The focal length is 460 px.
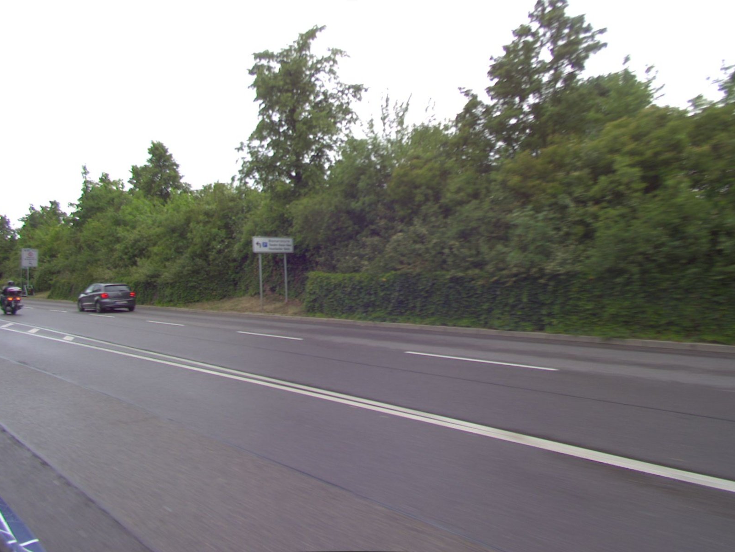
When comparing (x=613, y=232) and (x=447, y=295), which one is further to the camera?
(x=447, y=295)

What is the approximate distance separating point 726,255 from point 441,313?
21.0 feet

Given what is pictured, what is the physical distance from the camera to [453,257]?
13.6 meters

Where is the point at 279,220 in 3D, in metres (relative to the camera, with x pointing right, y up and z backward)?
(-4.15, 2.55, -21.36)

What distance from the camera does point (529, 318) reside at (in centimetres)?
1132

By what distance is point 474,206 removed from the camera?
50.9ft

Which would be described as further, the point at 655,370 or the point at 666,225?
the point at 666,225

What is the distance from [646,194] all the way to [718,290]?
3589 millimetres

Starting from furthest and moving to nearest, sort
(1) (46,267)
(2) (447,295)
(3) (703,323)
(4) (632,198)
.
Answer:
(1) (46,267) → (2) (447,295) → (4) (632,198) → (3) (703,323)

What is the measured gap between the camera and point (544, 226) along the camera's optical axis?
11574mm

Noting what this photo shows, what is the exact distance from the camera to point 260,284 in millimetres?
21697

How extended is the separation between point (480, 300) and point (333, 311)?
5475 mm

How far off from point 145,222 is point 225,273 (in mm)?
9726

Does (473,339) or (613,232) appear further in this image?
(473,339)

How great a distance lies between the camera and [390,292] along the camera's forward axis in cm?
1434

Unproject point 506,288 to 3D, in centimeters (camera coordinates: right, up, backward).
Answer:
(357, -31, -1191)

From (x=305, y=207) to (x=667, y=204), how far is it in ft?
38.4

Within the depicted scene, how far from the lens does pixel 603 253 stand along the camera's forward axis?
10.1 meters

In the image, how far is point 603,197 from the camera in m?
11.6

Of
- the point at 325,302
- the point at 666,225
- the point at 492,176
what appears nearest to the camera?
the point at 666,225

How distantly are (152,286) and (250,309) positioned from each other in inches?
345

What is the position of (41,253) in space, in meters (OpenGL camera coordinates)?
(-33.15, 2.20, -45.65)

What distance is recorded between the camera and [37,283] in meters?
41.8
